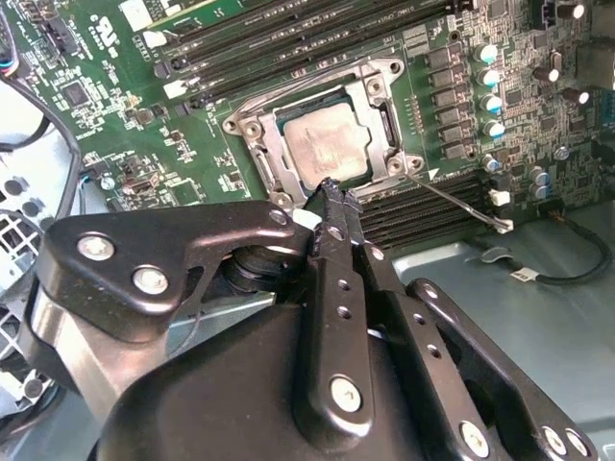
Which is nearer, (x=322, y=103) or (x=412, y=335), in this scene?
(x=412, y=335)

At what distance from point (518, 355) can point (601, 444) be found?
0.146 feet

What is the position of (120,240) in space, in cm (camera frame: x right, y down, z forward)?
(-3.6, 0.2, 7.4)

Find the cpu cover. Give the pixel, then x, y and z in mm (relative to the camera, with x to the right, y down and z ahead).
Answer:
(377, 102), at (39, -68, 206)

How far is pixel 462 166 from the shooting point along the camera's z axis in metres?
0.226

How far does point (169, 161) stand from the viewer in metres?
0.227

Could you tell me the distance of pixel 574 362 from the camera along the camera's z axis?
16.5 cm

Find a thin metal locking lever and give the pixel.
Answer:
(470, 208)

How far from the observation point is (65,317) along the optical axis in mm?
67

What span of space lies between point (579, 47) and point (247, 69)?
0.556ft

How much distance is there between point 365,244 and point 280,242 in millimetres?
33

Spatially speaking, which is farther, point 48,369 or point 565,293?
point 565,293

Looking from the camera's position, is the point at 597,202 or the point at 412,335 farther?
the point at 597,202

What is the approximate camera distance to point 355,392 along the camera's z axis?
0.209ft

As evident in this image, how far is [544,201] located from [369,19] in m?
0.154

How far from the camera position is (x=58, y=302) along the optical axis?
2.60 inches

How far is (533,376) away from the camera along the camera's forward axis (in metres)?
0.166

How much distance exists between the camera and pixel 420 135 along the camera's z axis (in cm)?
21.7

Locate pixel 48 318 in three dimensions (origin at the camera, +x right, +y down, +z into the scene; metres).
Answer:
(-0.047, 0.016, 0.068)
